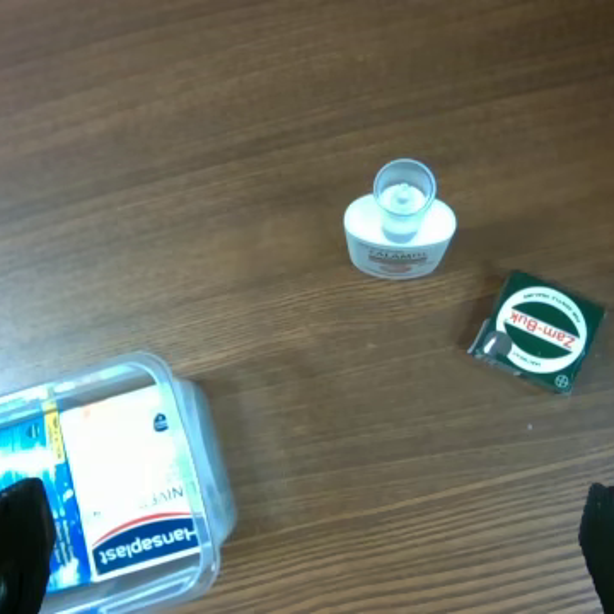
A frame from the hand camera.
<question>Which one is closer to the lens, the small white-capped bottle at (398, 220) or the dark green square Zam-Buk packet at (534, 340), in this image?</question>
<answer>small white-capped bottle</answer>
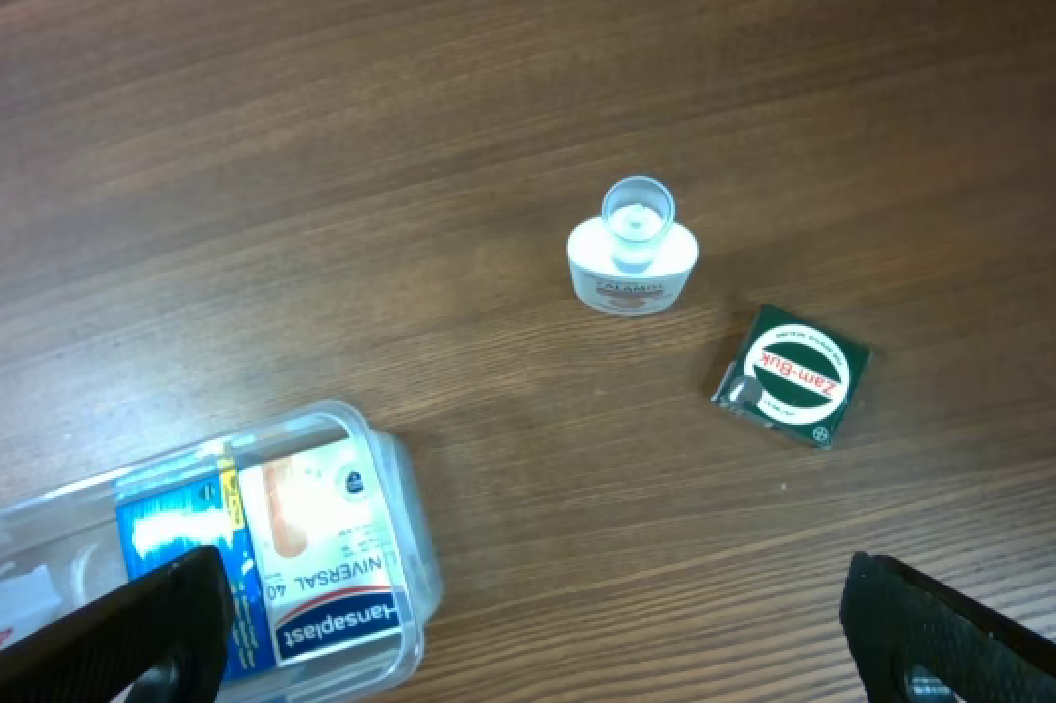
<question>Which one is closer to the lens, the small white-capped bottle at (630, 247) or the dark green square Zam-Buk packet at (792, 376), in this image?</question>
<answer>small white-capped bottle</answer>
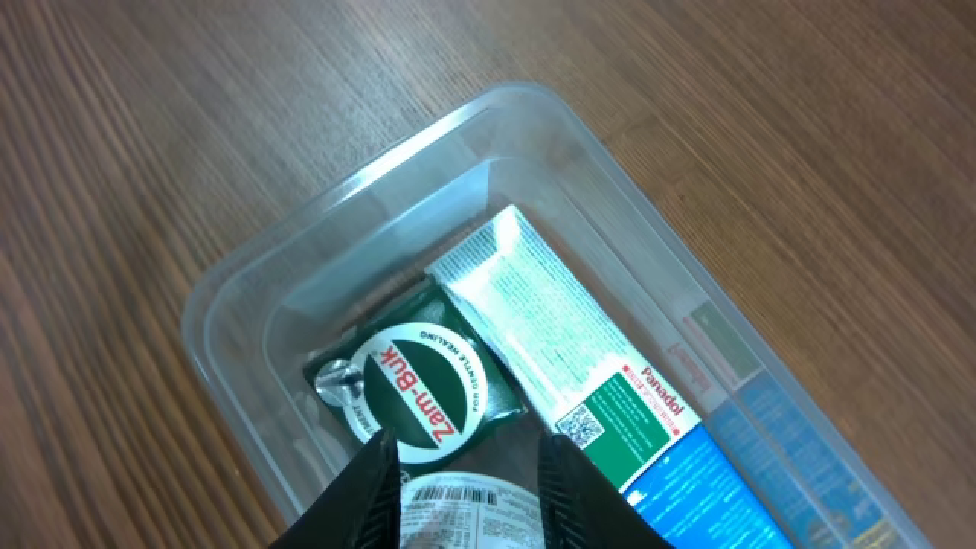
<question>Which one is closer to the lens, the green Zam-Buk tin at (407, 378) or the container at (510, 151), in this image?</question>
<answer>green Zam-Buk tin</answer>
